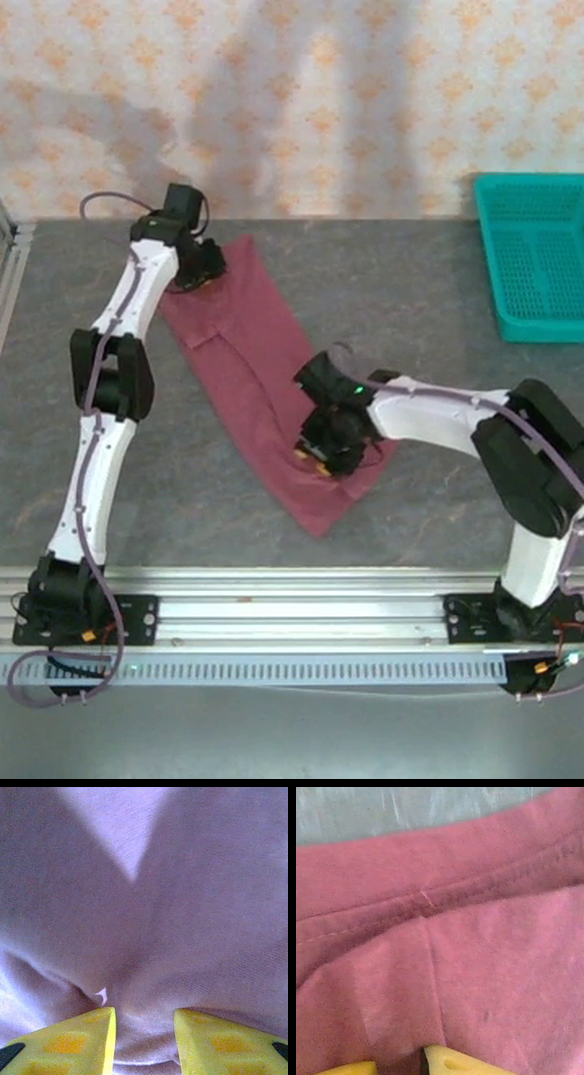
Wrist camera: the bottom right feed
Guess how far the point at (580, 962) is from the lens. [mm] Maybe 118 millimetres.
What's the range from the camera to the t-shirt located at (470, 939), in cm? The camera is 10.1 centimetres from the t-shirt located at (470, 939).
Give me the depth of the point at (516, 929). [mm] The point at (516, 929) sits about 108 millimetres away.
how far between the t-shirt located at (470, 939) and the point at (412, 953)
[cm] Approximately 1.8 centimetres.
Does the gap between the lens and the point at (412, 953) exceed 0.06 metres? yes
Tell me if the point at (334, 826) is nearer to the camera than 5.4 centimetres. no
